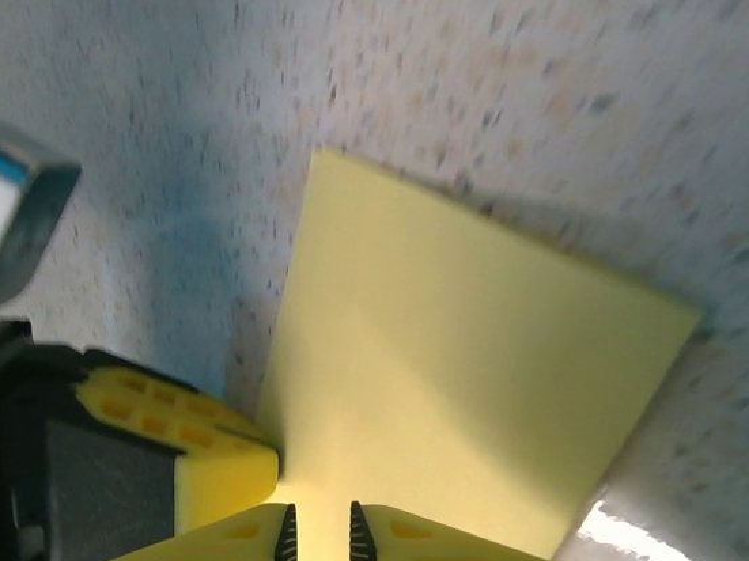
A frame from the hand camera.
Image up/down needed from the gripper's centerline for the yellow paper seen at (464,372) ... Up
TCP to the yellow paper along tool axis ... 0.03 m
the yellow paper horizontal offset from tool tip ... Right: 0.03 m
